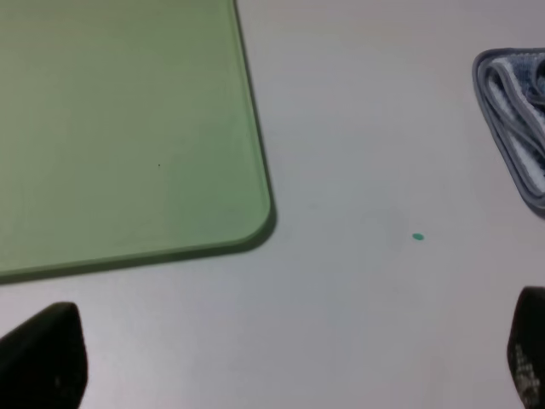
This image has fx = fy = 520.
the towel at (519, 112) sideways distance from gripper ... Right 19.4 cm
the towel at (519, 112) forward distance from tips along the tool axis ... 31.4 cm
